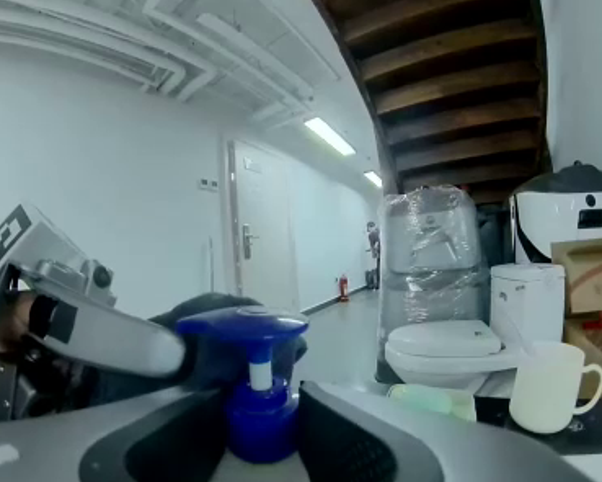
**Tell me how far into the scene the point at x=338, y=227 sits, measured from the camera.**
approximately 4.043 m

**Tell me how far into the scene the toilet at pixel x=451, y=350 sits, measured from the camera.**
approximately 0.759 m

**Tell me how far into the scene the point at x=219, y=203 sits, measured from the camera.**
approximately 2.092 m

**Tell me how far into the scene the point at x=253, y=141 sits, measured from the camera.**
approximately 2.564 m

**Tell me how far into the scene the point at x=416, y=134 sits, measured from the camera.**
approximately 1.747 m

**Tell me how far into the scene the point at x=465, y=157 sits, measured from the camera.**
approximately 1.755 m

